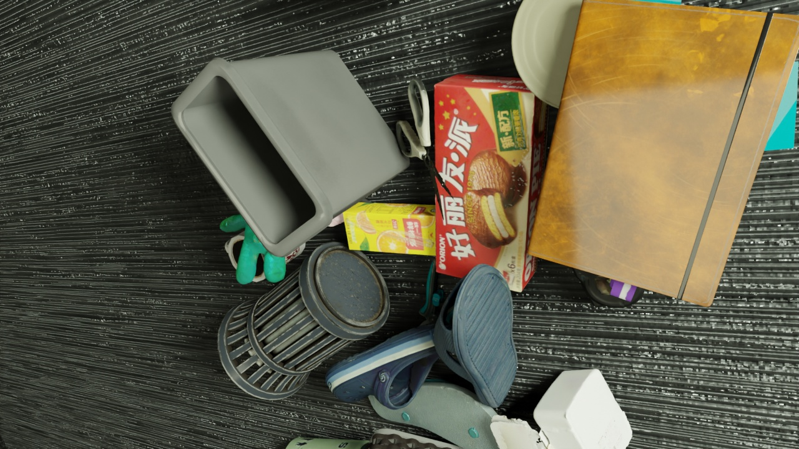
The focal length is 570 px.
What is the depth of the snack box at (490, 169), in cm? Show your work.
Edges: (513, 77), (513, 291)
Real span across the view ≈ 24.5 cm
Span in the image = 291 − 77 = 214 px
Distance = focal length × real span ÷ span in the image = 570 × 24.5 ÷ 214 = 65.3 cm
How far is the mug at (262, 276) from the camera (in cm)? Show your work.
Edges: (225, 242), (299, 255)
Real span across the view ≈ 11.3 cm
Span in the image = √((299 − 225)² + (255 − 242)²) = 75 px
Distance = focal length × real span ÷ span in the image = 570 × 11.3 ÷ 75 = 85.9 cm
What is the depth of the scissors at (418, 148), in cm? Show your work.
Edges: (410, 80), (445, 220)
Real span across the view ≈ 16.5 cm
Span in the image = √((445 − 410)² + (220 − 80)²) = 144 px
Distance = focal length × real span ÷ span in the image = 570 × 16.5 ÷ 144 = 65.3 cm
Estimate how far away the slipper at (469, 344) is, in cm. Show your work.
Edges: (483, 263), (494, 408)
Real span across the view ≈ 17.7 cm
Span in the image = √((494 − 483)² + (408 − 263)²) = 145 px
Distance = focal length × real span ÷ span in the image = 570 × 17.7 ÷ 145 = 69.6 cm
